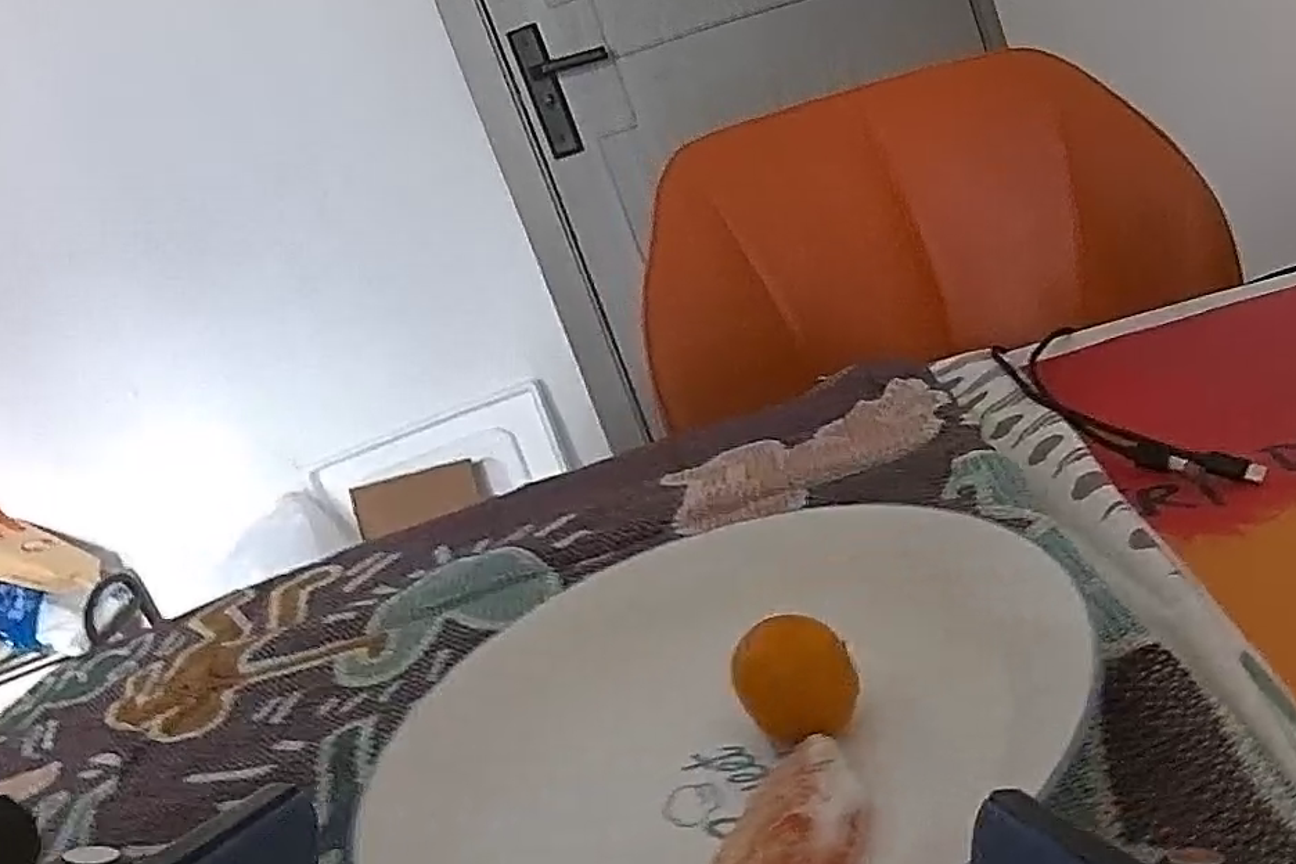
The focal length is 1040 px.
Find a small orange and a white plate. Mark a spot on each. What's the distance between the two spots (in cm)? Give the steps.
Small orange: at (796, 679), depth ≈ 28.0 cm
White plate: at (535, 846), depth ≈ 28.3 cm
Difference in the image plane ≈ 8.7 cm
Depth difference = 28.3 - 28.0 = 0.3 cm
Total distance = √(difference in the image plane² + depth difference²) = √(8.7² + 0.3²) = 8.7 cm
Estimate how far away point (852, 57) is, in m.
1.580
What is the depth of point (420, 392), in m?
1.819
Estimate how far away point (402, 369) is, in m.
1.801
